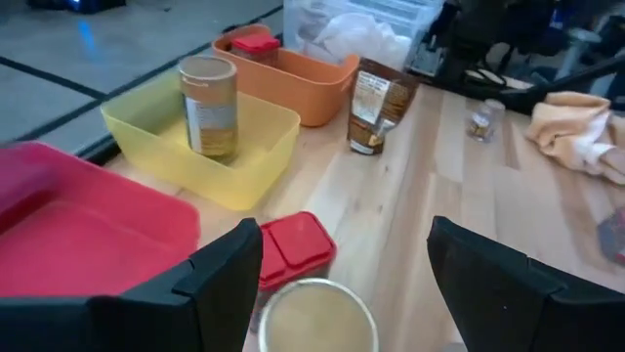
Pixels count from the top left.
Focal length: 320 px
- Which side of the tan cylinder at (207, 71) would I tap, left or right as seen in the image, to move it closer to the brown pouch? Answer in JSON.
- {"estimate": "left"}
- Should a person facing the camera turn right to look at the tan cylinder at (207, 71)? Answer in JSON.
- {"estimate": "yes"}
